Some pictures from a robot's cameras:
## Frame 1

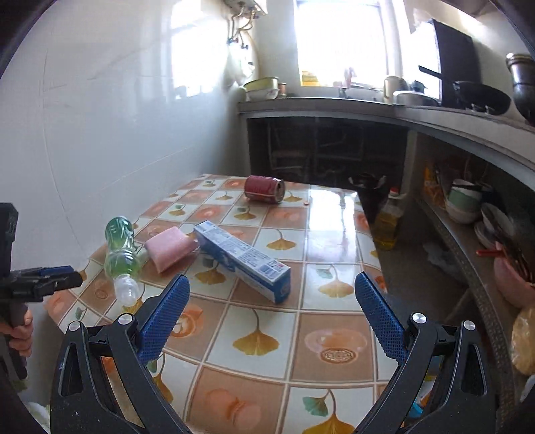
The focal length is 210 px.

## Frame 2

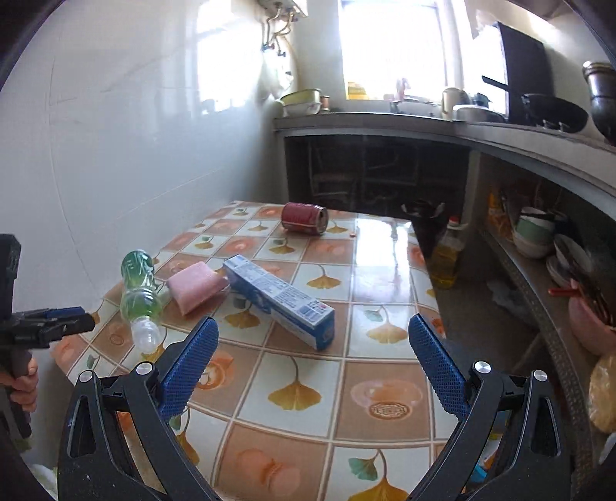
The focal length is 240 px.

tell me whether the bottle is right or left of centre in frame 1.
left
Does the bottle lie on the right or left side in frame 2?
left
